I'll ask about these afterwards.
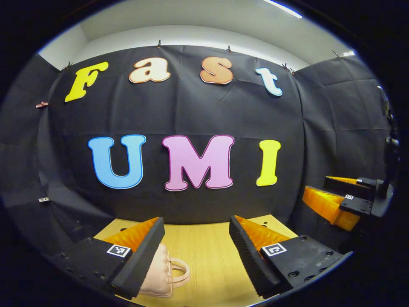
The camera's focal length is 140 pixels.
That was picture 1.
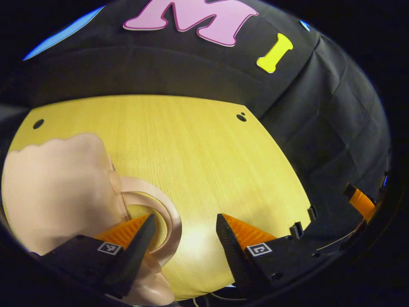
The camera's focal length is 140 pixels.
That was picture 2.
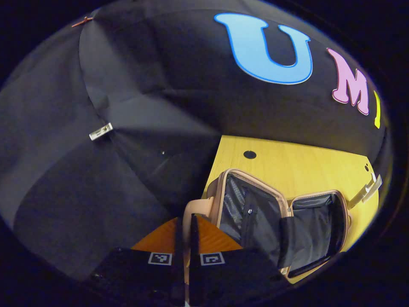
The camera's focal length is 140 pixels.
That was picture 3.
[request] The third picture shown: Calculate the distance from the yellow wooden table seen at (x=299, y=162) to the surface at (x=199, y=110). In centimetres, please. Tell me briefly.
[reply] Roughly 50 centimetres.
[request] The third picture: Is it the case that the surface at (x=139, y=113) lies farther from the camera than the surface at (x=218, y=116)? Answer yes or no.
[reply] No.
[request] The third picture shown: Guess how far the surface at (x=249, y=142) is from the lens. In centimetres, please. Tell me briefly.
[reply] The camera is 61 centimetres from the surface at (x=249, y=142).
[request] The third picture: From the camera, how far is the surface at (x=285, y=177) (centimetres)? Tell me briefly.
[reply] It's about 46 centimetres away.
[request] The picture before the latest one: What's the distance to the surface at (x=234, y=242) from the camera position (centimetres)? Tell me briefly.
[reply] Roughly 9 centimetres.
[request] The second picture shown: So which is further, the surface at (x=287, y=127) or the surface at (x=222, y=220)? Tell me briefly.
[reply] The surface at (x=287, y=127) lies farther out.
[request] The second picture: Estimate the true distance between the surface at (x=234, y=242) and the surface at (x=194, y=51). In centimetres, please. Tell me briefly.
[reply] Around 54 centimetres, point to point.
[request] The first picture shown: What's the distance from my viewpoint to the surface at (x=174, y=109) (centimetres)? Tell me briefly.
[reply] That's 64 centimetres.
